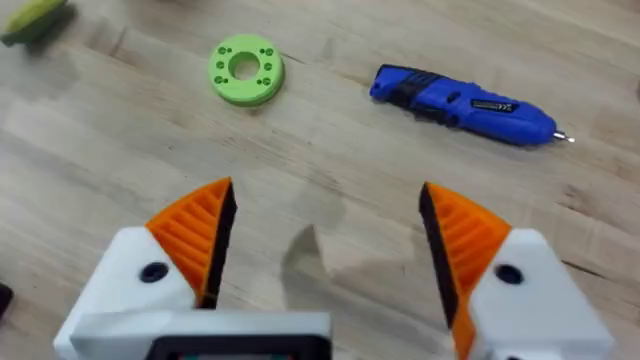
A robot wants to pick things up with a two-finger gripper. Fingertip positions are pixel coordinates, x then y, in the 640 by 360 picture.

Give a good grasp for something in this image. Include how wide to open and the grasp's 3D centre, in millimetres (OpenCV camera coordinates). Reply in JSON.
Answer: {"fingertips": [[457, 77], [461, 141]], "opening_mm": 79, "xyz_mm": [156, -76, 422]}

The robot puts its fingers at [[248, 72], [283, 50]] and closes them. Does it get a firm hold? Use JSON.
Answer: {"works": true}

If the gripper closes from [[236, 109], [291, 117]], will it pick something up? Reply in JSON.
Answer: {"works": false, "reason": "finger_hits_object"}

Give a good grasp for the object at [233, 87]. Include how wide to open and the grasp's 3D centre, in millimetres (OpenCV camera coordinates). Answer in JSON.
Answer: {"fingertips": [[246, 73], [287, 55]], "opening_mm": 56, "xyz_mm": [-71, -136, 452]}

